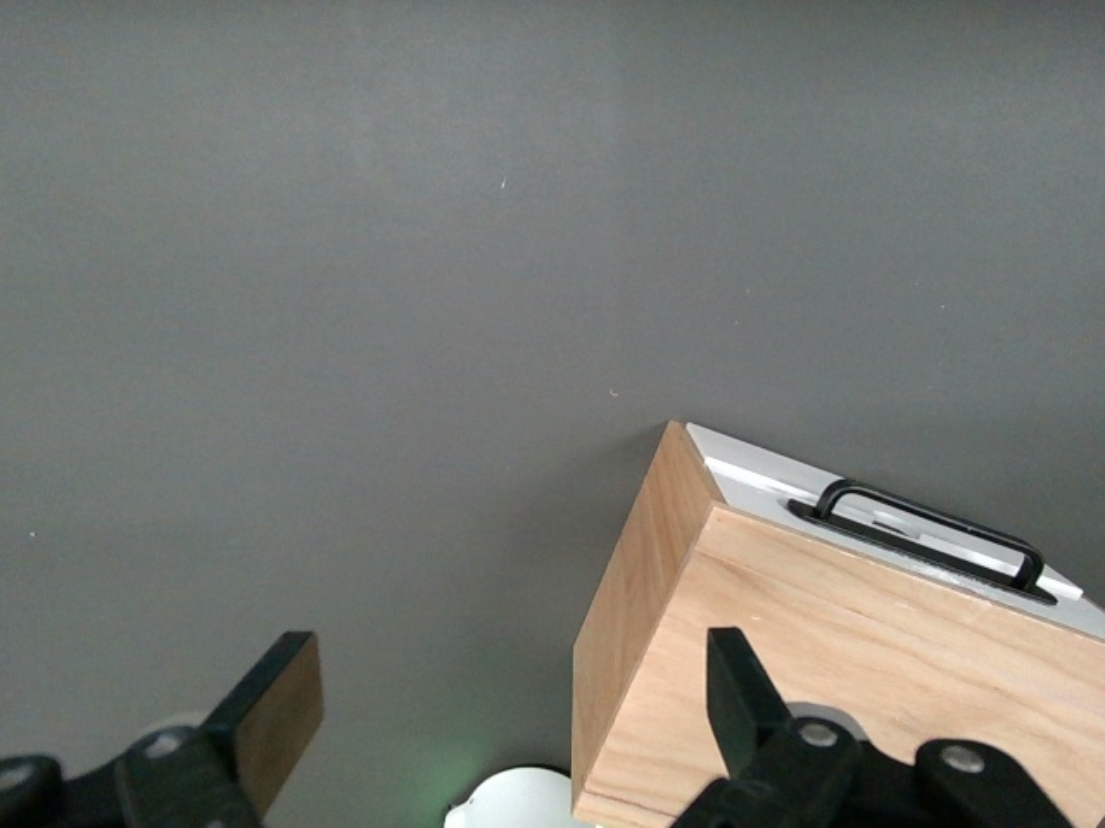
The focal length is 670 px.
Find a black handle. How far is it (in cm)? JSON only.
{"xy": [819, 513], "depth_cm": 46.4}
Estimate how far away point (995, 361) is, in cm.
59.4
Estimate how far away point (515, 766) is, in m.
0.720
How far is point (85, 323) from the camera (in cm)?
60.8
